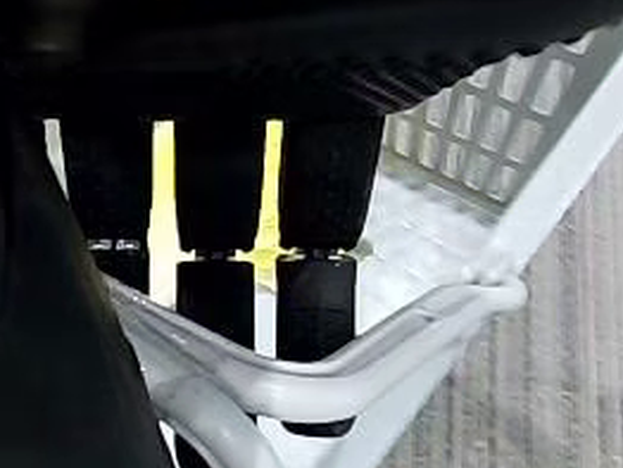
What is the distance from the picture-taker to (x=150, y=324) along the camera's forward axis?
10.1cm

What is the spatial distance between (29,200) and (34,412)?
1.8cm

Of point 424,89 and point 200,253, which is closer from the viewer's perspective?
point 424,89

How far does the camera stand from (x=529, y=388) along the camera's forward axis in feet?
2.151

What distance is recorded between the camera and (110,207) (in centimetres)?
12.6

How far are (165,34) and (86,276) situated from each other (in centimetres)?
2.2

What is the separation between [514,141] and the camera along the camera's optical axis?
0.350 metres

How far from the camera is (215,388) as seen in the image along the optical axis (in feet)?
0.333

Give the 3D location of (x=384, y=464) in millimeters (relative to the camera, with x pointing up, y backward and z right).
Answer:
(-201, -626, 63)

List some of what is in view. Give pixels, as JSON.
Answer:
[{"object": "handle", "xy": [234, 445]}]

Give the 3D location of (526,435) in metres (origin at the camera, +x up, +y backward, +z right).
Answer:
(-0.173, -0.637, 0.180)

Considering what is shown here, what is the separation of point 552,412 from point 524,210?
446mm

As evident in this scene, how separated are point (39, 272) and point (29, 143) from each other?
0.011m

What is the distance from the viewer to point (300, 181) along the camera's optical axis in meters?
0.135

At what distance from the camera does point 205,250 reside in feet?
0.447

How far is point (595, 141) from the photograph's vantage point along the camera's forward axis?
26.6cm

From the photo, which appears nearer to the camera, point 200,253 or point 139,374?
point 139,374
